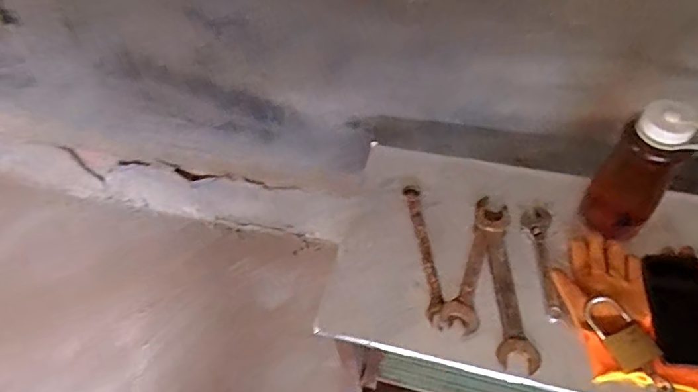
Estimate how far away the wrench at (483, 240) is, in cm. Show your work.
Edges: (487, 196), (445, 328)
Actual size parallel to the image plane ≈ 22.6 cm
Size in pixels = √((487 - 445)² + (328 - 196)²) = 139 px
Focal length ≈ 500 px
Distance = focal length · actual size / size in pixels = 500 · 22.6 / 139 = 81.3 cm
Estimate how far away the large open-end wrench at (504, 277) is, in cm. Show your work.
Edges: (488, 196), (529, 375)
Actual size parallel to the image plane ≈ 29.1 cm
Size in pixels = √((529 - 488)² + (375 - 196)²) = 184 px
Distance = focal length · actual size / size in pixels = 500 · 29.1 / 184 = 79.1 cm
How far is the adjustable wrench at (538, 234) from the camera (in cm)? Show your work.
Edges: (532, 206), (564, 316)
Actual size parallel to the image plane ≈ 18.4 cm
Size in pixels = √((564 - 532)² + (316 - 206)²) = 115 px
Distance = focal length · actual size / size in pixels = 500 · 18.4 / 115 = 80.0 cm
